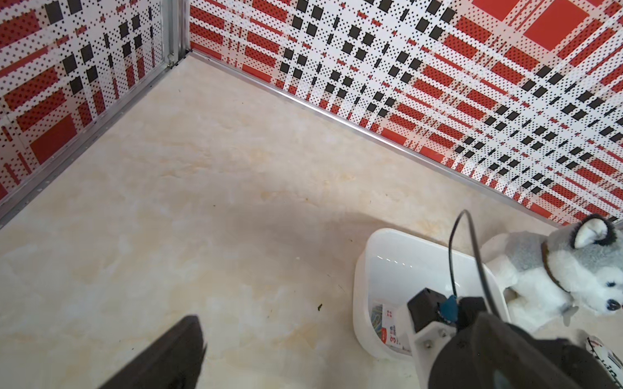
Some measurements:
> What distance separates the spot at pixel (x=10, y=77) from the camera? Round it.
33 cm.
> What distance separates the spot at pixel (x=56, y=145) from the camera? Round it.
44 cm.
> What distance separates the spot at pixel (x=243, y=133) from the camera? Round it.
52 cm.
